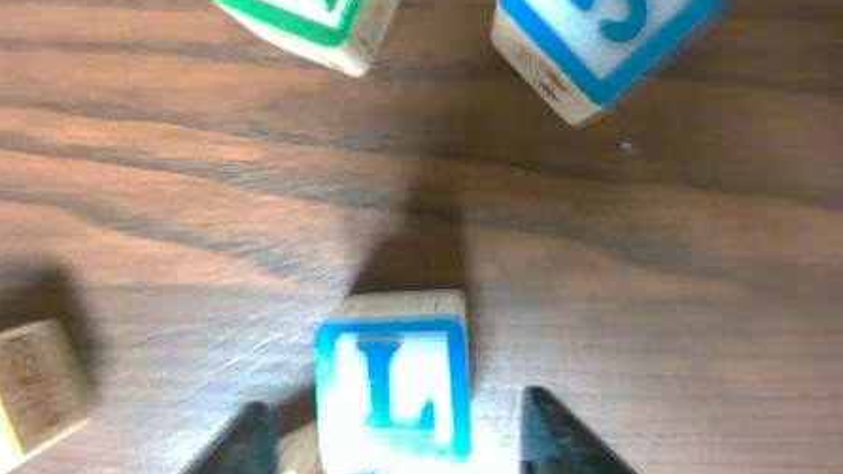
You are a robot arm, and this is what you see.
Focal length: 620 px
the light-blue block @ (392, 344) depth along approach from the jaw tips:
30 millimeters.
